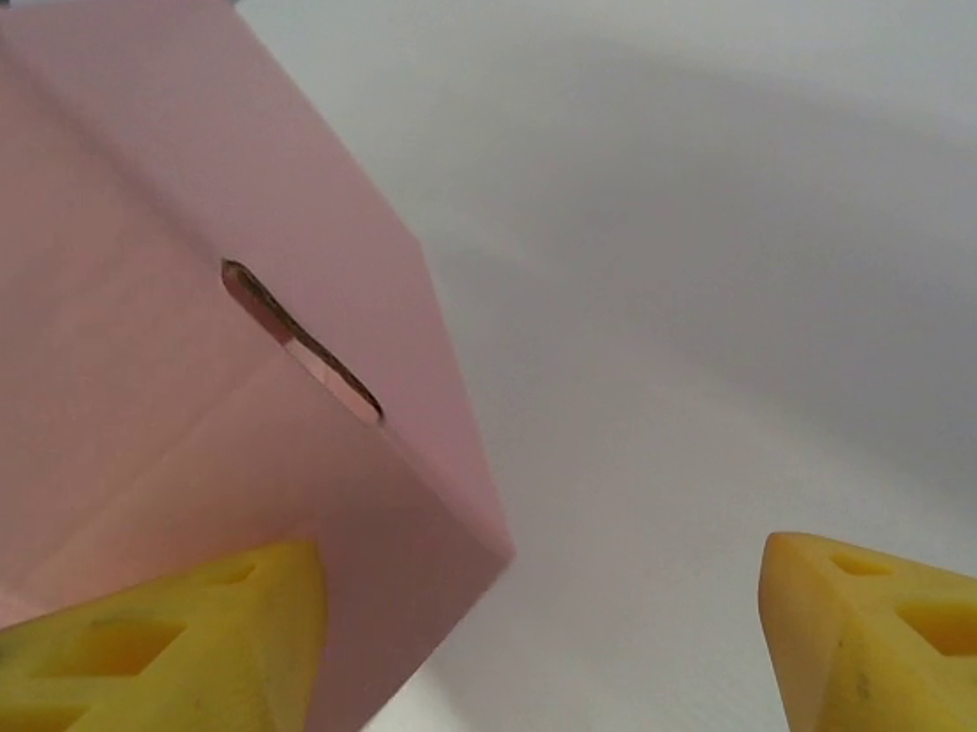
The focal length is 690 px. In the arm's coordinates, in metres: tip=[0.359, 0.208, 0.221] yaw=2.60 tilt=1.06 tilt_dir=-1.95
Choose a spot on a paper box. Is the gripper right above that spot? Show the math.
Paper box: at (208, 360)
Spot straight below the gripper: (695, 684)
Offset right in the picture ≈ -0.030 m
Offset up in the picture ≈ 0.019 m
Picture right, in the arm's axes = (cos(yaw), sin(yaw)) = (cos(2.60), sin(2.60)) = (-0.857, 0.516)
Picture up, in the arm's axes = (-sin(yaw), cos(yaw)) = (-0.516, -0.857)
Move = offset right * picture right + offset up * picture up = -0.030 * (-0.857, 0.516) + 0.019 * (-0.516, -0.857) = (0.016, -0.032) m
New position = tip + move = (0.359, 0.208) + (0.016, -0.032) = (0.375, 0.176) m
Distance to move = sqrt(0.016^2 + (-0.032)^2) = 0.036 m
Lined up (within 0.02 m)? 0.036 >= 0.02, so no
